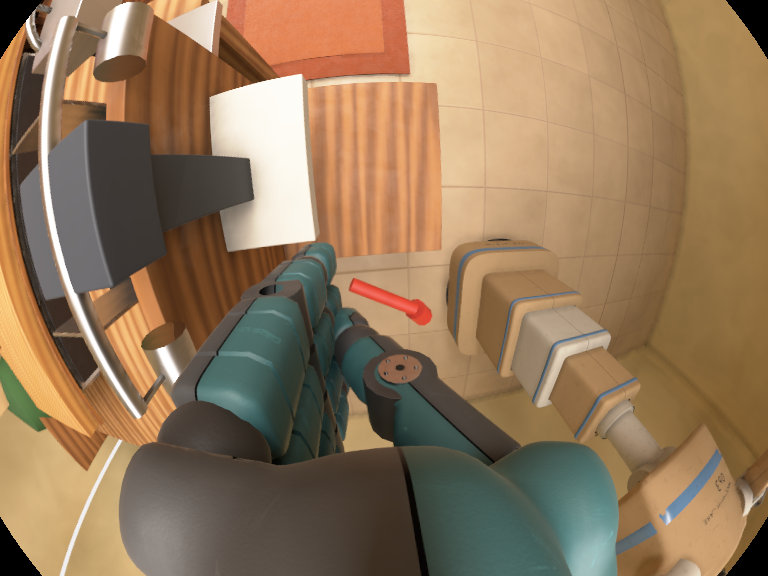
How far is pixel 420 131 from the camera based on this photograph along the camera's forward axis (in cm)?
56.8

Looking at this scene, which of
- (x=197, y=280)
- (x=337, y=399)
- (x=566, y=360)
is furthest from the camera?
(x=566, y=360)

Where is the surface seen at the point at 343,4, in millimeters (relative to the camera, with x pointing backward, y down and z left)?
(-671, -1194, 171)

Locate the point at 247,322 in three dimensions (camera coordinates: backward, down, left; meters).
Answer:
(-0.070, 0.010, 0.039)

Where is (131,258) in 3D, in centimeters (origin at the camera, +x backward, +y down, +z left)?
(-9.1, -1.5, 12.5)

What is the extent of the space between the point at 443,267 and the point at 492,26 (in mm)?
1236

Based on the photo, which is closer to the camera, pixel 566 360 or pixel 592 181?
pixel 566 360

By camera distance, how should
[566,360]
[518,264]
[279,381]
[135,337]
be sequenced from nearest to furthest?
[279,381], [135,337], [566,360], [518,264]

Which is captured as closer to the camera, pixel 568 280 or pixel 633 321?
pixel 568 280

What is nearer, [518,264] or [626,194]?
[518,264]

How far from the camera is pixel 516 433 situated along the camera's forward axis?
1.323 metres

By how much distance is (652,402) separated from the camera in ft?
3.858

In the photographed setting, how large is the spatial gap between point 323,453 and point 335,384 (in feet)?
0.154

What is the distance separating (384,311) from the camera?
129.7 cm

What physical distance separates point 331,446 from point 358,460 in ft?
0.288

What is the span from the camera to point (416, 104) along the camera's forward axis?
0.539 metres

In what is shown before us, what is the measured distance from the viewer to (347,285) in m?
1.224

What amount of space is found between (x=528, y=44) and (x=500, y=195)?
83.8 centimetres

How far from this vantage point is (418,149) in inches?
23.10

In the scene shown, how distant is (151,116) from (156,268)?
0.519 feet

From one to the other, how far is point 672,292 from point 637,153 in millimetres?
1399

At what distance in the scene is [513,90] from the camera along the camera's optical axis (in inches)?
35.40

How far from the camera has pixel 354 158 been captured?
584 millimetres
